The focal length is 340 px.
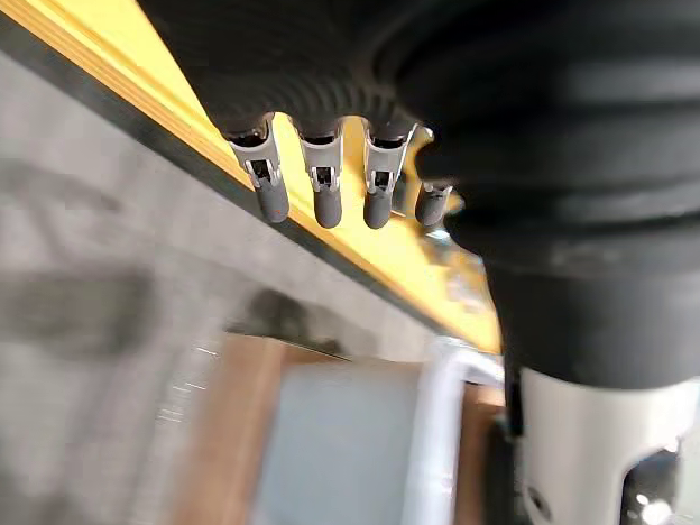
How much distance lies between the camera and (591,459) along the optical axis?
0.208 ft

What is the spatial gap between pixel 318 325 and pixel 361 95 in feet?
2.67

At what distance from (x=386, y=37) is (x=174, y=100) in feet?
1.54

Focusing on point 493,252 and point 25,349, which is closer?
point 493,252

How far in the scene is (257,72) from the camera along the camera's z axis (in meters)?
0.08

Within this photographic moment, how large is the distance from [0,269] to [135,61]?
32.0 cm

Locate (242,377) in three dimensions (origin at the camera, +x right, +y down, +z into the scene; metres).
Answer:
(-0.186, 0.201, 0.587)

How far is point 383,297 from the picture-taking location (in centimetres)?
109.2

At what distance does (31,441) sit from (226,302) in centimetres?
33.0

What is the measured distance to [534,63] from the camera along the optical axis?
4.6 centimetres

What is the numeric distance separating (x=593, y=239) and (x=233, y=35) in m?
0.07

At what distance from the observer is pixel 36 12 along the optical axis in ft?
1.15

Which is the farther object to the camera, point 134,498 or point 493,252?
point 134,498

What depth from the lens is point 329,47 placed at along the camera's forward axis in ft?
0.22

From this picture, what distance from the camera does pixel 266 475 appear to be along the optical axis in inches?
19.65

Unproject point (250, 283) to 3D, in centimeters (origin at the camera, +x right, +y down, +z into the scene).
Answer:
(-21.0, 4.6, 72.6)

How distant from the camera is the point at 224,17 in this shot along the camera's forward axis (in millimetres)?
64

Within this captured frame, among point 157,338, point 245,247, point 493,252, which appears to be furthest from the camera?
point 245,247

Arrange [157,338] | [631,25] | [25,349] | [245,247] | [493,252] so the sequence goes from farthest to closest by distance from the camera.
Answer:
[245,247] → [157,338] → [25,349] → [493,252] → [631,25]

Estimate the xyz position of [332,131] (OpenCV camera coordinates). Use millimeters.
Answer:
(-6, -45, 119)

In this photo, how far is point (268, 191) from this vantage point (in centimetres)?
15.3

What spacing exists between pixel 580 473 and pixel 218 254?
68.3cm

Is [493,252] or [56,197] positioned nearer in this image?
[493,252]
